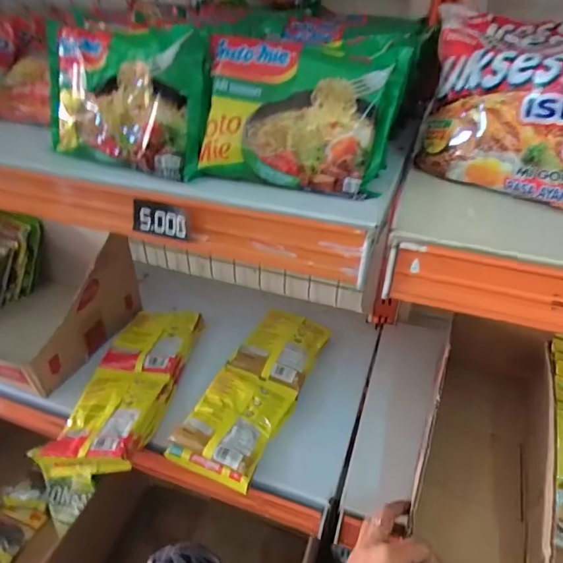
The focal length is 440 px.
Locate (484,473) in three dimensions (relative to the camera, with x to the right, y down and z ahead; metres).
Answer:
(0.239, 0.226, 0.519)

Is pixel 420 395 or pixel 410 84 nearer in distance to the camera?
pixel 410 84

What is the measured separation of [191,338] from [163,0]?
19.18 inches

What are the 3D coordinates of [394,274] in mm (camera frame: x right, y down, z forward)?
(71, -4, 279)

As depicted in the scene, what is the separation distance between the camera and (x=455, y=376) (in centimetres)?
57.1

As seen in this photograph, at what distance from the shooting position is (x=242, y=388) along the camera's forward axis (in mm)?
566

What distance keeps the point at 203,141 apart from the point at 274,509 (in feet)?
1.36

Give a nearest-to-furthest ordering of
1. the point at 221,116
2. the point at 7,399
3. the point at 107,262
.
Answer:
the point at 221,116, the point at 107,262, the point at 7,399

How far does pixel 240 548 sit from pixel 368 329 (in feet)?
1.61

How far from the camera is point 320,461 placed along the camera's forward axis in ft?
1.77

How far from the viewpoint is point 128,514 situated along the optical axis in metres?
0.86

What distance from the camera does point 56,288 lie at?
2.692 ft

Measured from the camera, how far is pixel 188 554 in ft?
1.75

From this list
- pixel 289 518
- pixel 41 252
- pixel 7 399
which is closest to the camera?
pixel 289 518

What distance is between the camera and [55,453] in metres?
0.51

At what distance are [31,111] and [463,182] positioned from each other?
1.339ft

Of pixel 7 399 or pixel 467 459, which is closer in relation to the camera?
pixel 467 459

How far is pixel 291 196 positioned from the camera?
0.31 m

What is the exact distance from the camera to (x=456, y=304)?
27.4 cm

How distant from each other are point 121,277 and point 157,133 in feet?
1.36

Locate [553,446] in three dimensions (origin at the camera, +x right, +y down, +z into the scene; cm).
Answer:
(28.4, 17.2, 46.2)

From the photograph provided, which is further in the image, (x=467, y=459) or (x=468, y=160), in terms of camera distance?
(x=467, y=459)

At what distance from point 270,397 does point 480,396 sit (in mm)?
269
